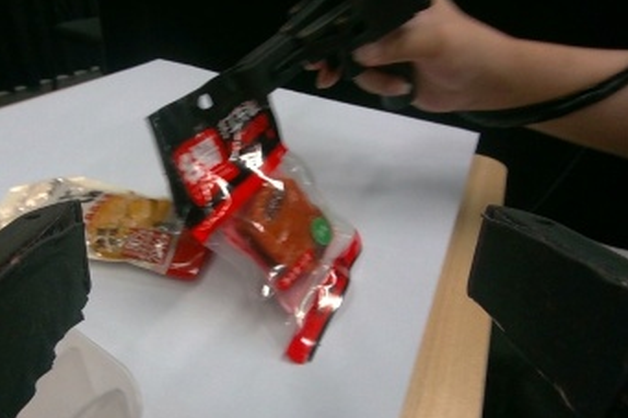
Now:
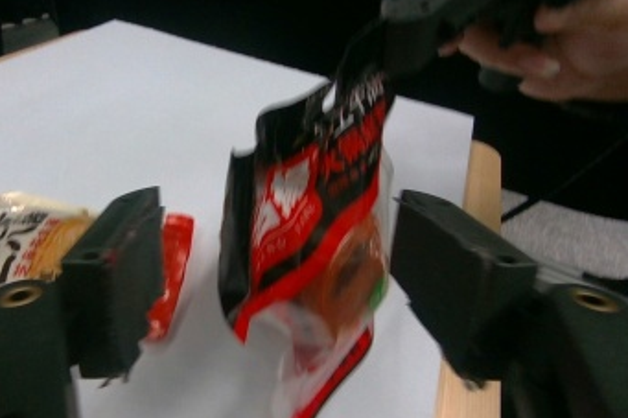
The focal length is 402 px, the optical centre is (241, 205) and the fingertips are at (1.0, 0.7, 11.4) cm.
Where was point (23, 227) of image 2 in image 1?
[84, 199]
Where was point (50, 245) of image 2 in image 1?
[105, 210]
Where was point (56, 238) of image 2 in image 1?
[110, 206]
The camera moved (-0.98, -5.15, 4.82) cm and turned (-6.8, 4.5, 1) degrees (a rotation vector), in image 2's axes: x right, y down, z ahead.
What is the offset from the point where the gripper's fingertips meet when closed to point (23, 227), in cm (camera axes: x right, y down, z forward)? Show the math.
Match in image 1: (84, 199)
Lens distortion: small
With the camera's turn undone = (84, 199) rotated by (6.8, -4.5, -1) degrees = (44, 153)
Parallax in y = 153 - 227 = -74 px
Pixels from centre = 153 - 205 = -52 px
Depth = (focal length * move down - pixels from centre * move ahead) / parallax = (402 * (-5.15) - (-52) * 4.82) / (-74) = (-2070.3 - (-250.64)) / (-74) = -1819.66 / (-74) = 24.6 cm
Right of the camera ~ -13.5 cm
Down from the camera ~ 1.4 cm
From the fingertips = (right, down, depth) - fingertips = (-13.5, 1.4, 24.6) - (1.0, 0.7, 11.4) = (-14.5, 0.7, 13.2) cm
Would closing now pinch that exact spot? no
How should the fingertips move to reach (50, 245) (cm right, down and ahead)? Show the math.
Match in image 1: (105, 210)
Lens distortion: small
With the camera's turn undone = (105, 210) rotated by (6.8, -4.5, -1) degrees = (68, 164)
Parallax in y = 164 - 245 = -81 px
Pixels from centre = 164 - 205 = -41 px
Depth = (focal length * move down - pixels from centre * move ahead) / parallax = (402 * (-5.15) - (-41) * 4.82) / (-81) = (-2070.3 - (-197.62)) / (-81) = -1872.68 / (-81) = 23.1 cm
Right of the camera = (x - centre x) * depth / focal length = (50 - 241) * 23.1 / 402 = -11.0 cm
Down from the camera = (y - centre y) * depth / focal length = (245 - 205) * 23.1 / 402 = 2.3 cm
From the fingertips = (right, down, depth) - fingertips = (-11.0, 2.3, 23.1) - (1.0, 0.7, 11.4) = (-12.0, 1.6, 11.7) cm
Would closing now pinch that exact spot? no
